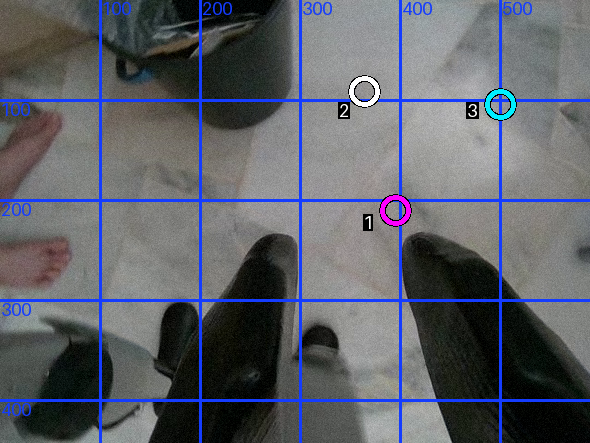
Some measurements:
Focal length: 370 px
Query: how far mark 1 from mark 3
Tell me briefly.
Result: Estimated: 27.0 cm.
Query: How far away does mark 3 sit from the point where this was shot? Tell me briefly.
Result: 67.1 cm, roughly.
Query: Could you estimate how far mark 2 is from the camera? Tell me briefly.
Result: The depth is 68.7 cm.
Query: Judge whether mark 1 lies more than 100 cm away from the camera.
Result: no
